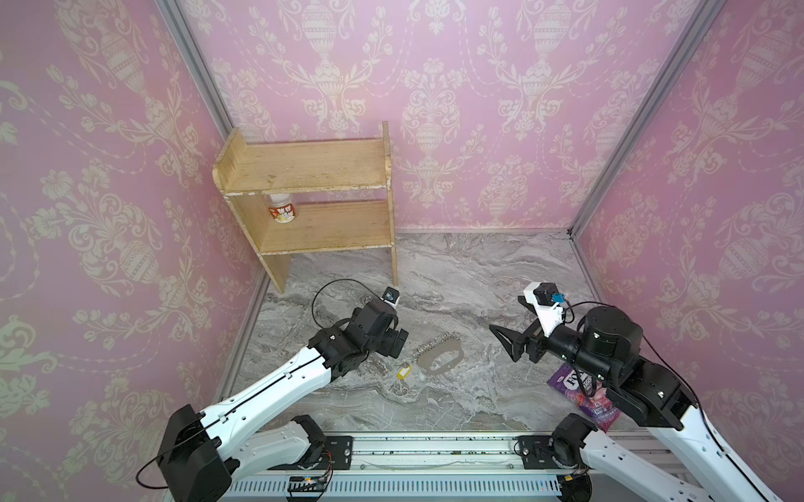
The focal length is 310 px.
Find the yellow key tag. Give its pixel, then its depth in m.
(403, 373), 0.872 m
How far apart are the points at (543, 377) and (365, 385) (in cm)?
49.4
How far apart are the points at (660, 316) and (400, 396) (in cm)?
73.6
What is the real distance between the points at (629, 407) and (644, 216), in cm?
69.6
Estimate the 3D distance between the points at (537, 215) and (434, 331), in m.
0.638
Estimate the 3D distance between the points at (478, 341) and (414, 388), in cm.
23.6
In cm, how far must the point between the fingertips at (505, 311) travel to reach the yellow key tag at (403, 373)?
38.0
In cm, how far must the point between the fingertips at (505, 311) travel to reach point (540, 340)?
10.7
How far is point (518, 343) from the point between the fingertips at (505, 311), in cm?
10.9
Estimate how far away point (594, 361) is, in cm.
49.5
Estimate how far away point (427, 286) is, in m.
1.070
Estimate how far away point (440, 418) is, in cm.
79.9
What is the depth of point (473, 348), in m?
0.923
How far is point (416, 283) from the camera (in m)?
1.077
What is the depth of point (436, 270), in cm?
111.8
